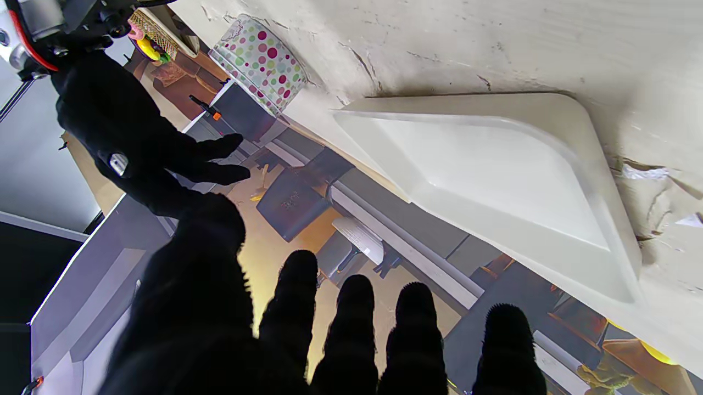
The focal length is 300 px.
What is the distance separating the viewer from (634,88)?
13.7 centimetres

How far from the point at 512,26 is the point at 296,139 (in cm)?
74.1

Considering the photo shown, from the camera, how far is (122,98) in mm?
263

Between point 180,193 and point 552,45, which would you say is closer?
point 552,45

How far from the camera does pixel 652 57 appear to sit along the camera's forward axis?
12.1cm

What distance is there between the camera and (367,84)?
0.336 meters

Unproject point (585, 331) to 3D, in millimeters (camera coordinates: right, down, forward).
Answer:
(360, 189, 435)

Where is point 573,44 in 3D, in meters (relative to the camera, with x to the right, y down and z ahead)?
(0.111, -0.075, 0.141)

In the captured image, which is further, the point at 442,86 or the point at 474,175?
the point at 474,175

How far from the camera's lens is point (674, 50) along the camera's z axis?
4.50 inches

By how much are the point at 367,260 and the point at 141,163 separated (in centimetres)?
43.5

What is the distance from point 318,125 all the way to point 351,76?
0.385m

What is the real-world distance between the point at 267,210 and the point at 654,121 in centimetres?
72.5

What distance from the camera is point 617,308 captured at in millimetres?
378

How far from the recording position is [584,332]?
43.5 centimetres

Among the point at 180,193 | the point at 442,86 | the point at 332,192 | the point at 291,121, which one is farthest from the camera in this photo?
the point at 291,121

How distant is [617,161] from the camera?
17.9cm

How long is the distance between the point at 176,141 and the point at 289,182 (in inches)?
19.07

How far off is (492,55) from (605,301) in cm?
39.7

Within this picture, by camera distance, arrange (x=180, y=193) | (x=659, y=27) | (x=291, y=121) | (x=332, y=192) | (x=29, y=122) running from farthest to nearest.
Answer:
1. (x=29, y=122)
2. (x=291, y=121)
3. (x=332, y=192)
4. (x=180, y=193)
5. (x=659, y=27)

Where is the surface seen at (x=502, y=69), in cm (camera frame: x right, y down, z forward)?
(10.0, -8.2, 18.2)

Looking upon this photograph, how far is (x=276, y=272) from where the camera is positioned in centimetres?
68.7

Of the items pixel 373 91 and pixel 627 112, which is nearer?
pixel 627 112
